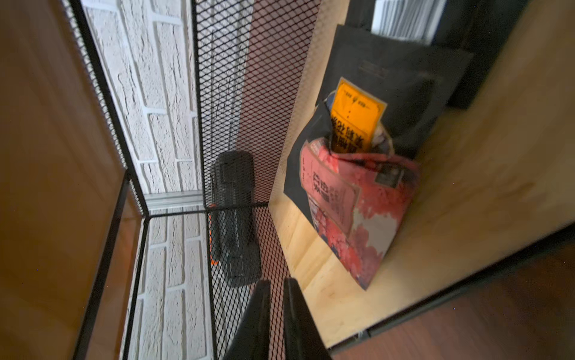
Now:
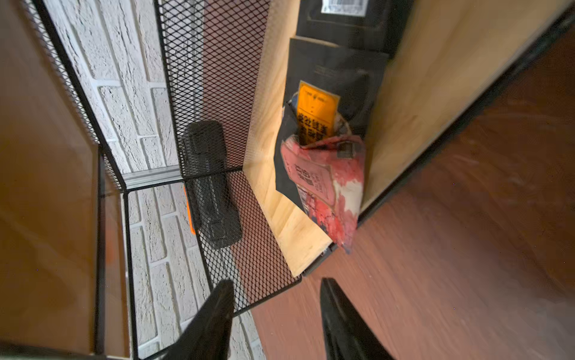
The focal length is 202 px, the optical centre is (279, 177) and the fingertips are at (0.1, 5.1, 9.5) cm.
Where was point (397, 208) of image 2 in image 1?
[482, 310]
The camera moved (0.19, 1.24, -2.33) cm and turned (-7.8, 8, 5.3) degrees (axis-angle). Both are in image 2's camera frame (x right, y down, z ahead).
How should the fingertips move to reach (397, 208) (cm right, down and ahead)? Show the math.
Match in image 1: (482, 310)
Lens distortion: small, but non-square pixels can throw off triangulation
Depth by eye ≈ 11.6 cm
Right of the camera = (x - centre x) × depth / focal length = (397 - 279) × 11.6 / 202 = 6.8 cm
Down from the camera = (y - centre y) × depth / focal length = (208 - 177) × 11.6 / 202 = 1.8 cm
From the fingertips = (right, down, depth) - fingertips = (6.8, 1.8, 11.6) - (0.1, 5.1, 9.5) = (6.7, -3.3, 2.1) cm
Is that point where the fingertips would close? no
